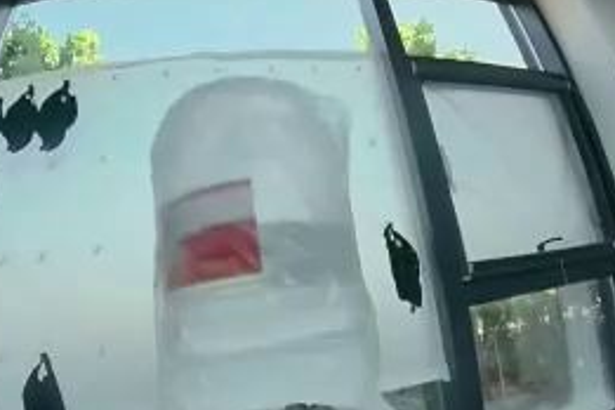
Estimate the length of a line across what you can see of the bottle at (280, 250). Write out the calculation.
True size ≈ 22.8 cm
Edge pixels: (156, 256), (356, 247)
Size in the image = √((356 - 156)² + (256 - 247)²) = 200 px
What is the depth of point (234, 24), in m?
1.33
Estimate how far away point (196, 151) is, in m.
0.39
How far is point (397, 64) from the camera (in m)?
1.27
